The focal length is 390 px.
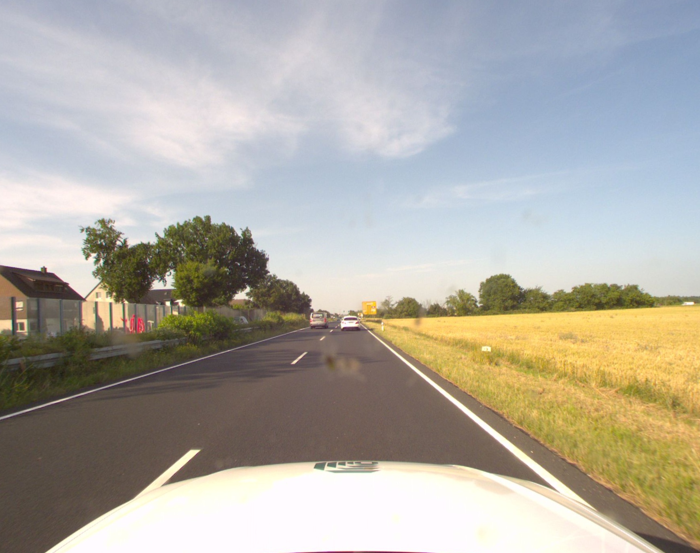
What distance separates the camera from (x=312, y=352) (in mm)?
15752

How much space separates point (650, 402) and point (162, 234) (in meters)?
73.4

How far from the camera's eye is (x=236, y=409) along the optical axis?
20.4ft

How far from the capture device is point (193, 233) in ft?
221

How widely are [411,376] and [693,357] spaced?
35.4 ft

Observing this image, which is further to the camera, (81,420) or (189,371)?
(189,371)

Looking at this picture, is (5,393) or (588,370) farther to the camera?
(588,370)

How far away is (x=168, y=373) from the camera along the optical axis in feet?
34.1

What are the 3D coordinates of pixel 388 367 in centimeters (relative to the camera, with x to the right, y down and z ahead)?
(106, 259, 1107)

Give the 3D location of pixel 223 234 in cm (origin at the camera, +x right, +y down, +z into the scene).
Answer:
(-2220, -699, 6847)

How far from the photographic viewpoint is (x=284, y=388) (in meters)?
8.08

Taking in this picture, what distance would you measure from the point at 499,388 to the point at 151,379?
805 centimetres

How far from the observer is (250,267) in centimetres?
7964

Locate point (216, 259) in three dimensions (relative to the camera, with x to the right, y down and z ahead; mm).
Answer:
(-24159, -2890, 70052)

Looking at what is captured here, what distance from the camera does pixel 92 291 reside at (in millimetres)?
72107

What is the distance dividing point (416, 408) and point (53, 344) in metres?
8.88

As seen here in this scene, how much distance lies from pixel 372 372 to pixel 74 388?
694 cm

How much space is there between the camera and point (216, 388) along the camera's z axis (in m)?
8.10

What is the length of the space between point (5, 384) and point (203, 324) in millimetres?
11337

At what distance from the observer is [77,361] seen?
9346mm

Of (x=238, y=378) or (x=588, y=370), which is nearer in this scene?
(x=238, y=378)

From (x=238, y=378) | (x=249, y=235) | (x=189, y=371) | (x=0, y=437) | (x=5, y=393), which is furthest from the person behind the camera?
(x=249, y=235)

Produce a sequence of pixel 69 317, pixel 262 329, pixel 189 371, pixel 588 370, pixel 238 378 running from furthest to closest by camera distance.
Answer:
pixel 69 317 → pixel 262 329 → pixel 588 370 → pixel 189 371 → pixel 238 378
